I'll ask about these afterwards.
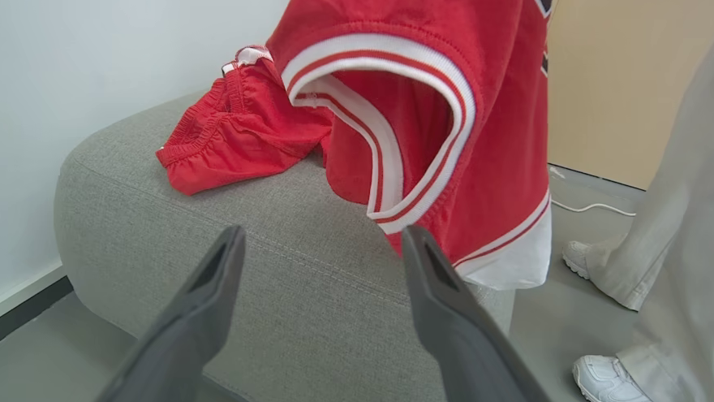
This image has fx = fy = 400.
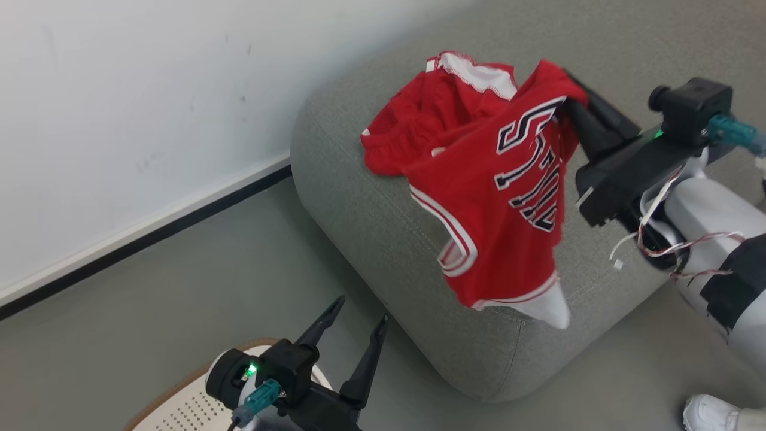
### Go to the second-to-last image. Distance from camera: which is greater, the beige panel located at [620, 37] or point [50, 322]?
The beige panel located at [620, 37]

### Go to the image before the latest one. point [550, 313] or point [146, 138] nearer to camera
Point [146, 138]

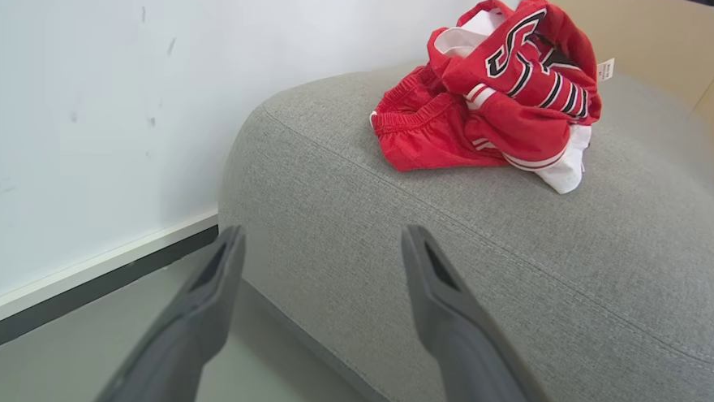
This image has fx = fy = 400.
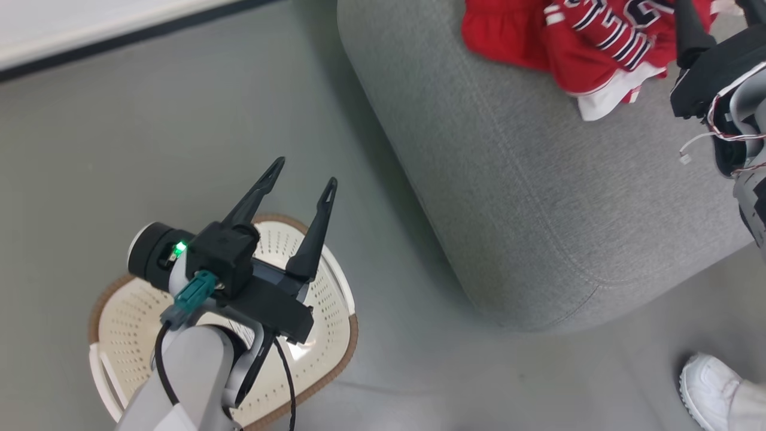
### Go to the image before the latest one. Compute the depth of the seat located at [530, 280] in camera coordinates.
32 cm

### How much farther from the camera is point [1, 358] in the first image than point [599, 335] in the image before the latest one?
21 cm

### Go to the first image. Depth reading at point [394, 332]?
35 cm

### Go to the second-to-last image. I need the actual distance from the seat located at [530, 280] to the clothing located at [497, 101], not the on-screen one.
15 cm

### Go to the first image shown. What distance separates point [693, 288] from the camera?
56 cm

